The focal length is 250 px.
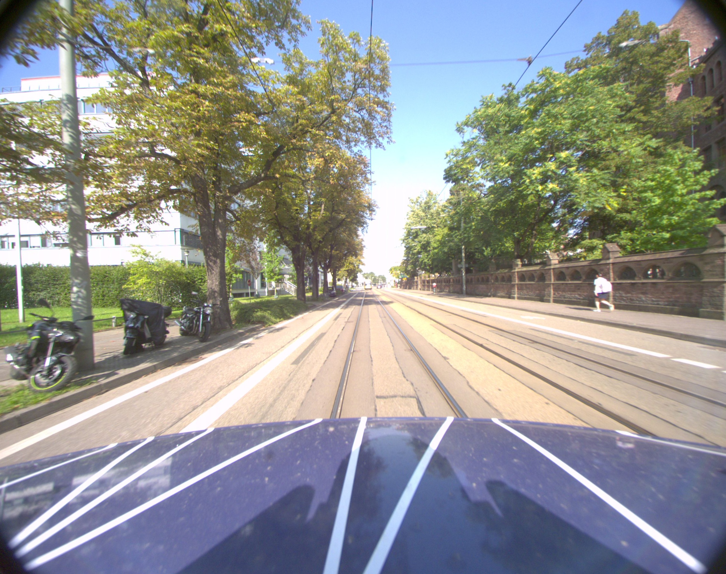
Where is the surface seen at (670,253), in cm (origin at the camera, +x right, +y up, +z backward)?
(1260, 150, -1049)

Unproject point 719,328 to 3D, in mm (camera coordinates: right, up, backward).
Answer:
(9994, -1081, -7175)

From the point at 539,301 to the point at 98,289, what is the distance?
2944cm

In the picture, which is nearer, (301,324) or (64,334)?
(64,334)

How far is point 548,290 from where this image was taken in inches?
582

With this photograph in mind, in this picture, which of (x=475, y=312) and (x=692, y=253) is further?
(x=475, y=312)

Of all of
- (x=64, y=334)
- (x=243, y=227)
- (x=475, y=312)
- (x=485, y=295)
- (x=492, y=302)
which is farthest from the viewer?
(x=485, y=295)

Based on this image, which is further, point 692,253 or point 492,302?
point 492,302

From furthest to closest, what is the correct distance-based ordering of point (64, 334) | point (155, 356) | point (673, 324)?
point (673, 324)
point (155, 356)
point (64, 334)

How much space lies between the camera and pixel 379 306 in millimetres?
19167

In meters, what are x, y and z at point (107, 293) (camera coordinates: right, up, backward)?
(-17.94, -0.27, -17.80)

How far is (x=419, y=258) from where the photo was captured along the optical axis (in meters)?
58.0

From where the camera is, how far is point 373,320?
1179 centimetres

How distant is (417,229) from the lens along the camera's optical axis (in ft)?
169

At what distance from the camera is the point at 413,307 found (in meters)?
17.0

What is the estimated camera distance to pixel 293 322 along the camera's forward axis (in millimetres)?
12124

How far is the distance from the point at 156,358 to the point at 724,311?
51.9 ft

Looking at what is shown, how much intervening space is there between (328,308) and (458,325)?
10.7m

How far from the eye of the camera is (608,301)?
33.6 ft

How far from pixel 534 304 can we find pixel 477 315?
5.48 meters

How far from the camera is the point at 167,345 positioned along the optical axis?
7.62 meters

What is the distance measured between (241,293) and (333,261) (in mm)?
17850

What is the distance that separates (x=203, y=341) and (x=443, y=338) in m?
7.42
